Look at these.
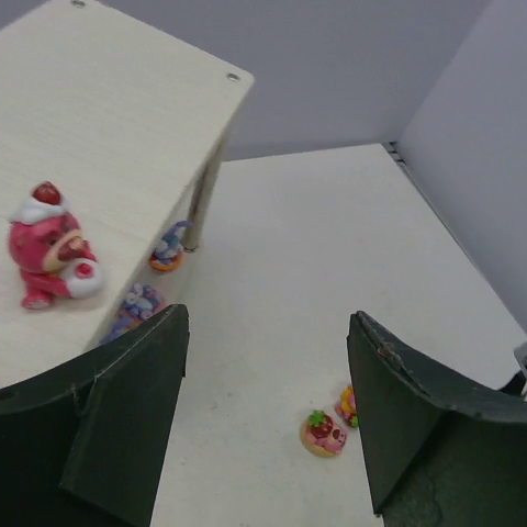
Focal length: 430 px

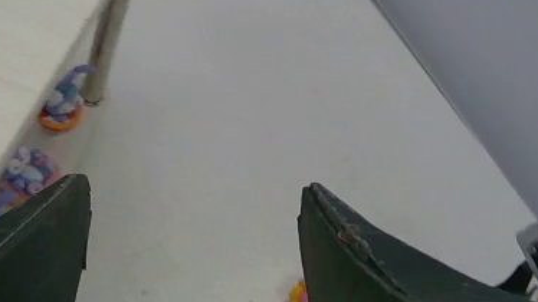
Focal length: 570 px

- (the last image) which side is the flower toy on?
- Left
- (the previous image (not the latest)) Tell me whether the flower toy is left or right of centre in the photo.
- Left
